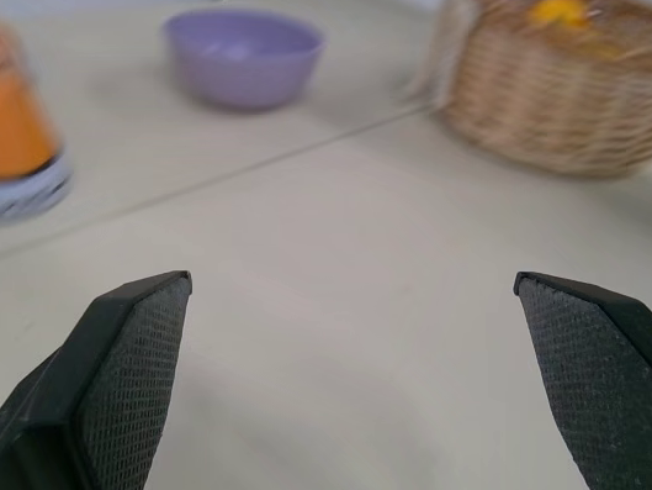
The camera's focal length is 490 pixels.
From the lens, the spot at (582, 472) is about 3.2 inches away.
Comparing the spot at (487, 131) and the spot at (115, 448), the smaller distance from the camera belongs to the spot at (115, 448).
Along the camera's viewing axis, the spot at (200, 182) is 12.4 inches out.
The spot at (227, 177) has a depth from the camera of 12.8 inches.
The distance separating the spot at (164, 293) and the spot at (227, 177) is roughly 9.6 inches.
